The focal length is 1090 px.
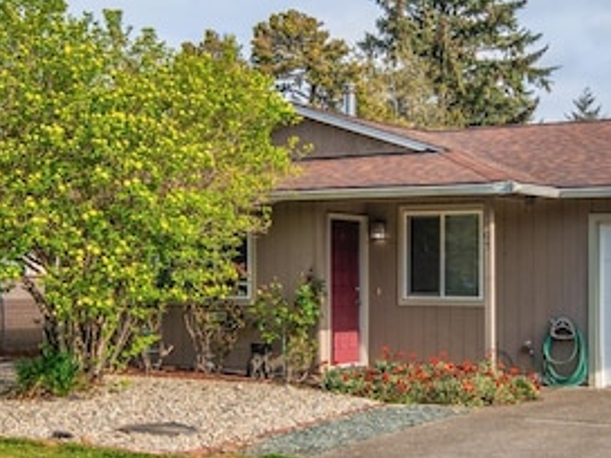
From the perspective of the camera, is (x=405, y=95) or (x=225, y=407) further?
(x=405, y=95)

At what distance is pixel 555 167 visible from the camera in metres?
14.3

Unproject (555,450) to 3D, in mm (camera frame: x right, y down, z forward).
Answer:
(2141, 1889, 9162)

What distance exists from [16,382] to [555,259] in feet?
22.0

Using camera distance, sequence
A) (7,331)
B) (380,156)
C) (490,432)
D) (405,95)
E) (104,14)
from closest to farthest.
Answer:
(490,432) → (104,14) → (380,156) → (7,331) → (405,95)

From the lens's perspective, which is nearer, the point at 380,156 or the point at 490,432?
the point at 490,432

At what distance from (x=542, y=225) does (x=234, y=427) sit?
17.2ft

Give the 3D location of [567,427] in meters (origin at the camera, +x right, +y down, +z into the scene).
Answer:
(2.52, 1.91, 10.32)

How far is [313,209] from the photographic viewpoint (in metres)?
14.2

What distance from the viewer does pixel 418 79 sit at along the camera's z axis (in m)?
39.6

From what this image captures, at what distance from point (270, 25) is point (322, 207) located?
26.3 m

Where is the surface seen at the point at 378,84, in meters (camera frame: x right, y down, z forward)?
(2.62, -5.16, 39.16)

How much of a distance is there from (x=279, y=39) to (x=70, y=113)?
29466 mm

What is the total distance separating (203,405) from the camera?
11966 mm

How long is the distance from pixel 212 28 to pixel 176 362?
912 inches

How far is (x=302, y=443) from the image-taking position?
9.84 m

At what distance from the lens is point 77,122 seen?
1077cm

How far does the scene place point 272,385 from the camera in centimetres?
1356

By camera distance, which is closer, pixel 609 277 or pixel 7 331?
pixel 609 277

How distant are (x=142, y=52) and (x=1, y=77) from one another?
1.99 meters

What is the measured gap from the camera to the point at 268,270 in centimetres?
1465

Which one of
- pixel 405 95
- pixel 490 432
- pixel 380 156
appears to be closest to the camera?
pixel 490 432

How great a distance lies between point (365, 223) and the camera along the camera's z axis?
1485cm
